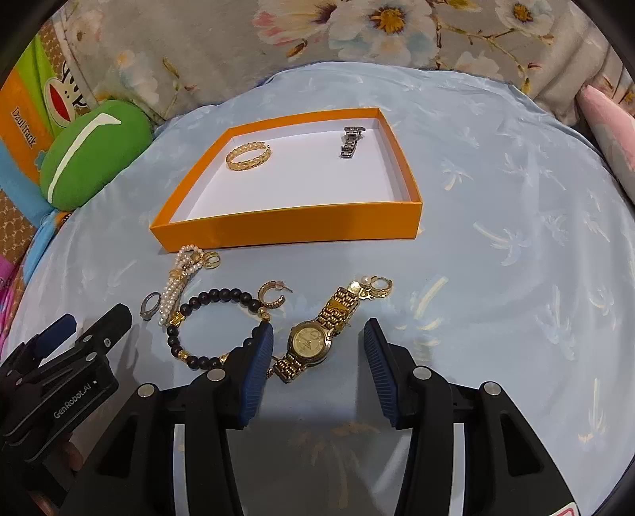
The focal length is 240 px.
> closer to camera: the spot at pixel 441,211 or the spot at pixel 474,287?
The spot at pixel 474,287 is nearer.
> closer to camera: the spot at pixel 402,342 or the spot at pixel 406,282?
The spot at pixel 402,342 is nearer.
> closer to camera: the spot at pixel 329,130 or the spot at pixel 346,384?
The spot at pixel 346,384 is nearer.
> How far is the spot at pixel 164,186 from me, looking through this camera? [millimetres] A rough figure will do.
283mm from the camera.
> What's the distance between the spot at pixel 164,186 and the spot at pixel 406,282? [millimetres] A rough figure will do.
328mm
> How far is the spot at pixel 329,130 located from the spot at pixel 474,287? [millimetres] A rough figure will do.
It comes to 260mm.
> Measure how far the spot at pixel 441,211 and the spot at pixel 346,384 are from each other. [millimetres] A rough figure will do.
Close to 146mm.
